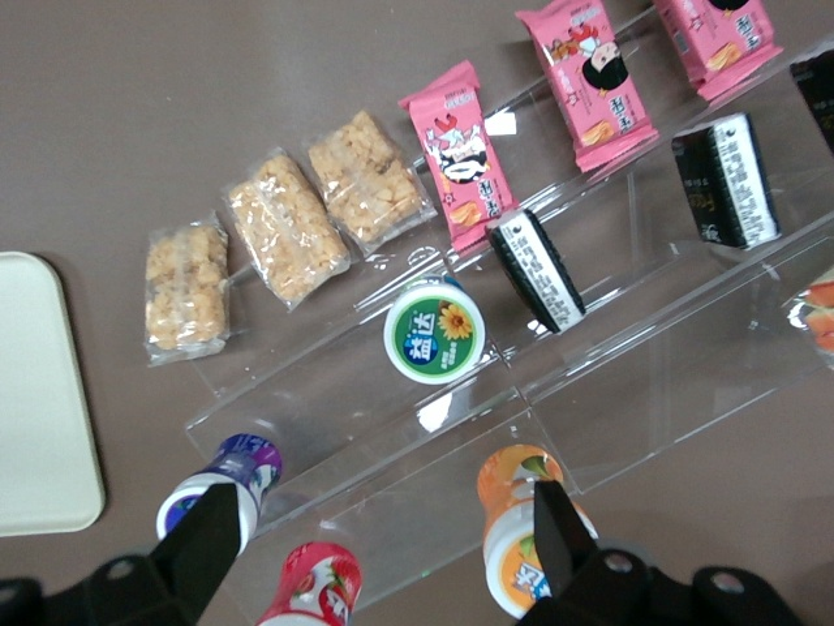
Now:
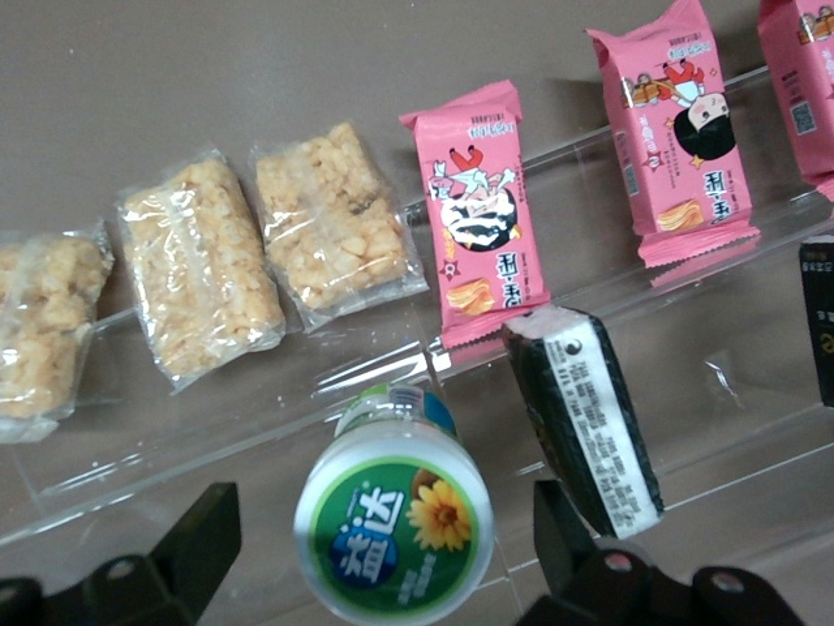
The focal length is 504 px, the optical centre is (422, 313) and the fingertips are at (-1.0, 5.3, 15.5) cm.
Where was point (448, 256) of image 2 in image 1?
[446, 190]
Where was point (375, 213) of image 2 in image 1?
[394, 170]
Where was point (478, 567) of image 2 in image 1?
[479, 345]
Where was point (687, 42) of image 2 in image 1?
[582, 10]
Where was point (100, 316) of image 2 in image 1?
[230, 273]
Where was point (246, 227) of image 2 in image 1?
[312, 196]
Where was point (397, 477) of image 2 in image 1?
[430, 306]
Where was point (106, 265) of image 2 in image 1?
[224, 240]
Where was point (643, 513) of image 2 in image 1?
[572, 314]
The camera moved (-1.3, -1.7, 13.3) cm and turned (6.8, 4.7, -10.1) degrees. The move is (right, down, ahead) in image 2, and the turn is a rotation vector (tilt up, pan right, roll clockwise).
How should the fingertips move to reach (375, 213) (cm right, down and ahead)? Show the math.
Same point in image 1: (394, 170)
Lens distortion: small, but the parallax is too slight for a reliable depth
Depth by eye ≈ 25.5 cm
Right of the camera = (x - centre x) × depth / focal length = (375 - 422) × 25.5 / 504 = -2.4 cm
Down from the camera = (y - centre y) × depth / focal length = (213 - 313) × 25.5 / 504 = -5.1 cm
Offset = (right, down, depth) - fingertips = (-2.4, -5.1, 25.5) - (-1.0, 5.3, 15.5) = (-1.4, -10.4, 10.0) cm
Between the fingers? no
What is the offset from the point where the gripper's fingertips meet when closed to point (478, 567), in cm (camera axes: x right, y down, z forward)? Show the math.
Same point in image 1: (479, 345)
Lens distortion: small
With the camera's turn undone = (479, 345) rotated by (-6.8, -4.7, 10.1) degrees = (426, 411)
Parallax in y = 411 - 567 = -156 px
Pixels from centre = 411 - 313 = 98 px
Depth = (focal length × move down - pixels from centre × move ahead) / parallax = (504 × (-1.7) - 98 × 13.3) / (-156) = (-856.8 - 1303.4) / (-156) = -2160.2 / (-156) = 13.8 cm
Right of the camera = (x - centre x) × depth / focal length = (478 - 422) × 13.8 / 504 = 1.5 cm
Down from the camera = (y - centre y) × depth / focal length = (567 - 313) × 13.8 / 504 = 7.0 cm
Offset = (right, down, depth) - fingertips = (1.5, 7.0, 13.8) - (-1.0, 5.3, 15.5) = (2.5, 1.7, -1.7) cm
Between the fingers? maybe
